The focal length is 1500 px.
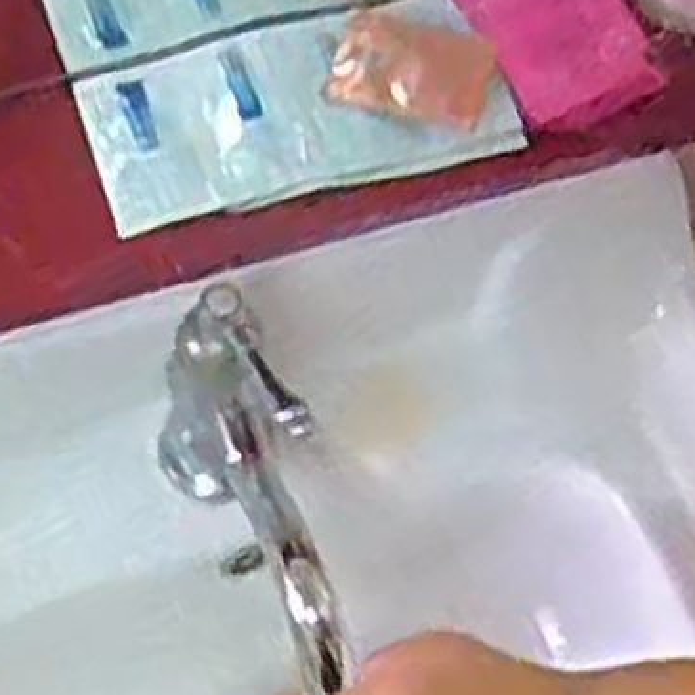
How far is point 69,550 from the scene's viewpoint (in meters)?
0.854

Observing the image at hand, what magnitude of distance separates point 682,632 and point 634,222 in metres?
0.235

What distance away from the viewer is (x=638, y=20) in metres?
0.670

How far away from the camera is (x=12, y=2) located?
25.91 inches

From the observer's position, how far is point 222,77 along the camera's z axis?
635 mm

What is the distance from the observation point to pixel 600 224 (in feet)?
2.917

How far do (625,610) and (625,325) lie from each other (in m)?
0.163

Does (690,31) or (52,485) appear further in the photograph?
(52,485)

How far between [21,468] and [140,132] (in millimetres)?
287

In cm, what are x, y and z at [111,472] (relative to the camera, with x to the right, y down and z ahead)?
(-13.3, 7.0, 86.1)

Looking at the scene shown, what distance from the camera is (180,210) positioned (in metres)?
0.609

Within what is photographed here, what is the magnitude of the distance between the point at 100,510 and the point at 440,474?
0.205m

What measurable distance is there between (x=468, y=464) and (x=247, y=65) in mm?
358

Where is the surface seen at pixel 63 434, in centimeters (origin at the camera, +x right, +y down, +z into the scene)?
(-15.9, 4.8, 85.3)

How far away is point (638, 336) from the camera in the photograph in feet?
2.911

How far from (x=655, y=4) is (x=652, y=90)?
38mm

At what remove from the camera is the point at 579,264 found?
89.7cm

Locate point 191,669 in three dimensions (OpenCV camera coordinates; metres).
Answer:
(-0.087, 0.180, 0.867)

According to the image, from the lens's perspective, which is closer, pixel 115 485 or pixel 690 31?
pixel 690 31

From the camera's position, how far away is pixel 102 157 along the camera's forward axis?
620 millimetres

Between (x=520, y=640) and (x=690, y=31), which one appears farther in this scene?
(x=520, y=640)
